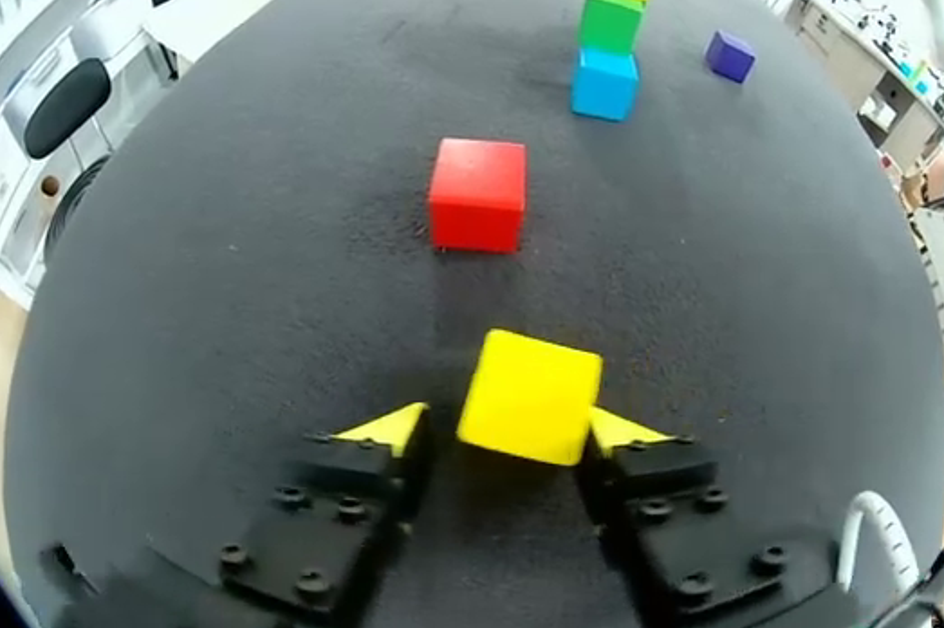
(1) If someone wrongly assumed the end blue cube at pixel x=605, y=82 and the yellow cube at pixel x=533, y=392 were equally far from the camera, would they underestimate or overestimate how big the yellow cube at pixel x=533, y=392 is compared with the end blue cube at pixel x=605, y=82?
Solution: Overestimate.
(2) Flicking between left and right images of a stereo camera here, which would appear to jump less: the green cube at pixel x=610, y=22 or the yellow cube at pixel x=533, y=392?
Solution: The green cube.
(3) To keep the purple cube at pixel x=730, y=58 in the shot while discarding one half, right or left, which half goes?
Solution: Left.
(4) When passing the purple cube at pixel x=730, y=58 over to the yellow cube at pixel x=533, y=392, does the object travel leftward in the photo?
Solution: Yes.
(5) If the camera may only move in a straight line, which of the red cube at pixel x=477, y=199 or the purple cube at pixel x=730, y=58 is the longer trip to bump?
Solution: The purple cube.
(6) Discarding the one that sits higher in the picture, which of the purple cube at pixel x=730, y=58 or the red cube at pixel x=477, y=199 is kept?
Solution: The red cube.
